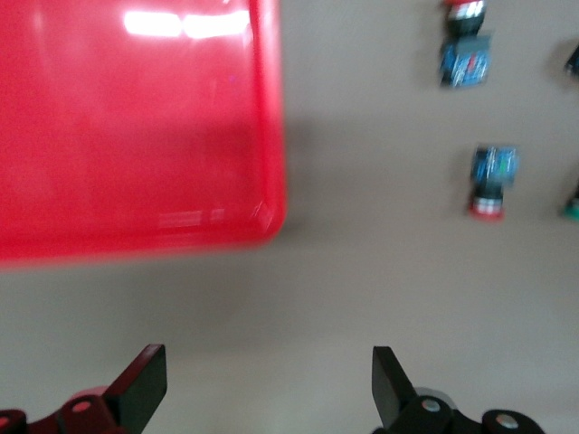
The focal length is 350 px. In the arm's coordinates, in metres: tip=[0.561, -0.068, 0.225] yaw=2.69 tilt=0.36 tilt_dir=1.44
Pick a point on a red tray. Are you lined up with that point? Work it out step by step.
Red tray: at (135, 127)
Going straight down, the gripper lands at: (256, 193)
Error right in the image ≈ -0.110 m
Error up in the image ≈ 0.072 m
Image right, in the arm's axes = (cos(yaw), sin(yaw)) = (cos(2.69), sin(2.69)) = (-0.900, 0.436)
Image up, in the arm's axes = (-sin(yaw), cos(yaw)) = (-0.436, -0.900)
Move = error right × image right + error up × image up = -0.110 × (-0.900, 0.436) + 0.072 × (-0.436, -0.900) = (0.068, -0.113) m
New position = tip + move = (0.561, -0.068) + (0.068, -0.113) = (0.629, -0.181) m
Length of the move = √(0.068² + (-0.113)²) = 0.132 m
Lined up (within 0.02 m)? 0.132 ≥ 0.02, so no
